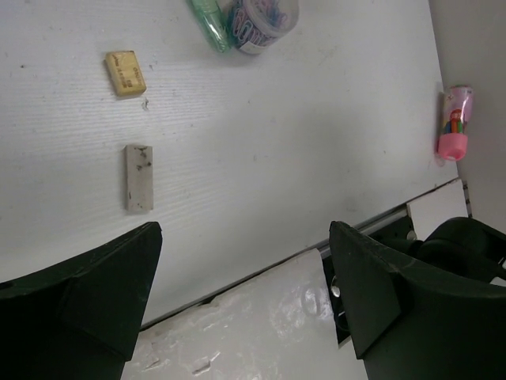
Q1. Pulling the yellow eraser to centre it in the picture: is the trailing edge its right or left side?
A1. left

Q2. Relative to the yellow eraser, is the camera's pointing error a rightward one?
A2. yes

